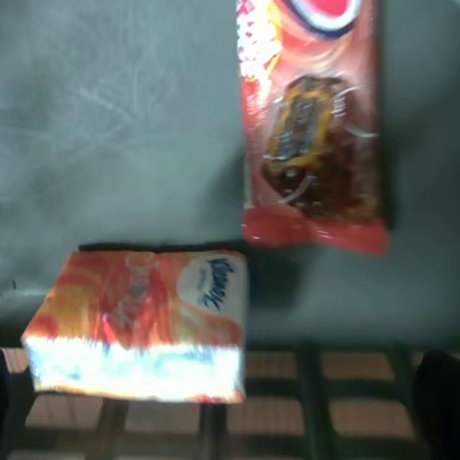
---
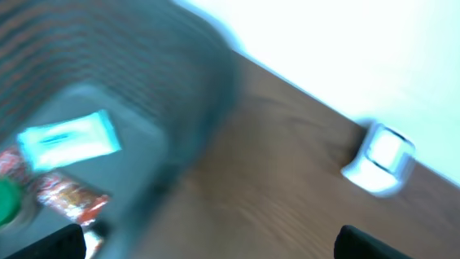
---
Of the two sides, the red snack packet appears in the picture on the left.
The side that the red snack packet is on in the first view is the right.
